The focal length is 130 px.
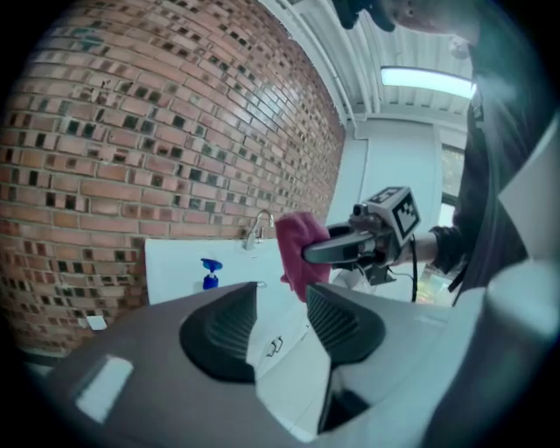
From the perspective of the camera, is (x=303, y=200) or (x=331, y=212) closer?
(x=303, y=200)

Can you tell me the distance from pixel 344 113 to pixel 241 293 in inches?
95.10

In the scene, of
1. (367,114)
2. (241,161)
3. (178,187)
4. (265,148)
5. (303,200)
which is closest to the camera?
(178,187)

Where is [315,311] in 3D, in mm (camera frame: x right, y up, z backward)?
(26, -68, -86)

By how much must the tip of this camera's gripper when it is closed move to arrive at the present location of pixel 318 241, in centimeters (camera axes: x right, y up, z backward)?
(4.5, 2.4, -7.4)

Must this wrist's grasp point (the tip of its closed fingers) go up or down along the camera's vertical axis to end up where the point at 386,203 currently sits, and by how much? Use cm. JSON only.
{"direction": "up", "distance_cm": 7.8}

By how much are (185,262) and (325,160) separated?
152.4 cm

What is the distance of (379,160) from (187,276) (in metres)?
2.198

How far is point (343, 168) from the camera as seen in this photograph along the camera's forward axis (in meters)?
1.732

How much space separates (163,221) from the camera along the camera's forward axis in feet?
1.396

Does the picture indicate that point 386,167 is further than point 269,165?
Yes

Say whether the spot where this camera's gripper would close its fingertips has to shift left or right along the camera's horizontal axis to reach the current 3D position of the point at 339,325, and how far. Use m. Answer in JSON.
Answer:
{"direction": "right", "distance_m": 0.026}

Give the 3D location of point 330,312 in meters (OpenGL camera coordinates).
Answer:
(0.031, -0.057, -0.069)

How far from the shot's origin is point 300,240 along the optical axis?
17.7 centimetres

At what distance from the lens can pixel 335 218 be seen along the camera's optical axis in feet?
5.716

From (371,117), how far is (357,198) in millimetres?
1259

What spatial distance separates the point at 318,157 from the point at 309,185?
31.6 centimetres

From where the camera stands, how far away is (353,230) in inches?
7.80

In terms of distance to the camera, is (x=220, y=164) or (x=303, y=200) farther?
(x=303, y=200)

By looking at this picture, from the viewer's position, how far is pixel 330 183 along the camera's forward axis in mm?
1600

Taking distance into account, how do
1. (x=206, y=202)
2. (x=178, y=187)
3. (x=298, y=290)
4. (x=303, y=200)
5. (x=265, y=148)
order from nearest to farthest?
1. (x=298, y=290)
2. (x=178, y=187)
3. (x=206, y=202)
4. (x=265, y=148)
5. (x=303, y=200)

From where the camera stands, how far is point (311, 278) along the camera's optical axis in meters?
0.174

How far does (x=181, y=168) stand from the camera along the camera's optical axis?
0.432 metres

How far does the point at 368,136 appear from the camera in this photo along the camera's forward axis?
4.999 ft

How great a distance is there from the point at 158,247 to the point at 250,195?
515 millimetres

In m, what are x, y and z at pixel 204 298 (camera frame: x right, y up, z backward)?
(-0.043, -0.044, -0.061)

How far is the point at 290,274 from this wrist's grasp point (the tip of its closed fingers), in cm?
7.4
